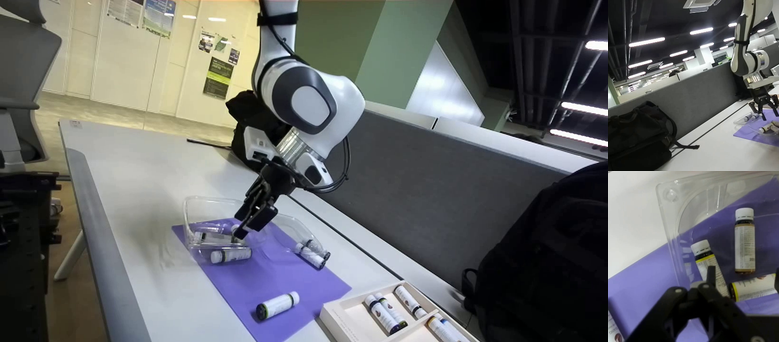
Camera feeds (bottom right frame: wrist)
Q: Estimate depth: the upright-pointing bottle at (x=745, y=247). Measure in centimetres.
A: 19.6 cm
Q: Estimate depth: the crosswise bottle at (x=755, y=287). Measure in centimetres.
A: 19.6 cm
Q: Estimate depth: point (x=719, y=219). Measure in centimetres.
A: 22.3 cm
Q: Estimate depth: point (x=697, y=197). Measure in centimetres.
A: 22.5 cm
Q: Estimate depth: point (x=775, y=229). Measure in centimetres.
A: 22.0 cm
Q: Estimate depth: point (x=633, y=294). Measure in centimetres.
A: 22.7 cm
